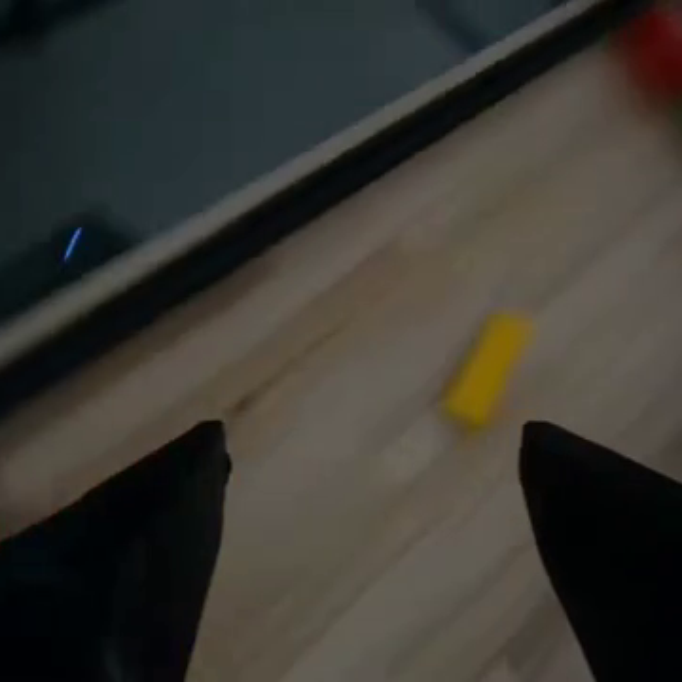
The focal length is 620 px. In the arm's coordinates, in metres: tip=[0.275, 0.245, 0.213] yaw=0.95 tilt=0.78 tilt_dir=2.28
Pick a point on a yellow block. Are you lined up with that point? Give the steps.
Yellow block: pixel (482, 381)
Where the gripper would land if lowered vertically: (253, 554)
Error right in the picture ≈ 0.126 m
Error up in the picture ≈ 0.097 m
Picture right, in the arm's axes = (cos(yaw), sin(yaw)) = (cos(0.95), sin(0.95)) = (0.582, 0.813)
Picture up, in the arm's axes = (-sin(yaw), cos(yaw)) = (-0.813, 0.582)
Move = error right · picture right + error up · picture up = 0.126 · (0.582, 0.813) + 0.097 · (-0.813, 0.582) = (-0.006, 0.159) m
Goal = tip + move = (0.275, 0.245) + (-0.006, 0.159) = (0.269, 0.404) m
Distance to move = √((-0.006)² + 0.159²) = 0.159 m
Lined up (within 0.02 m)? 0.159 ≥ 0.02, so no
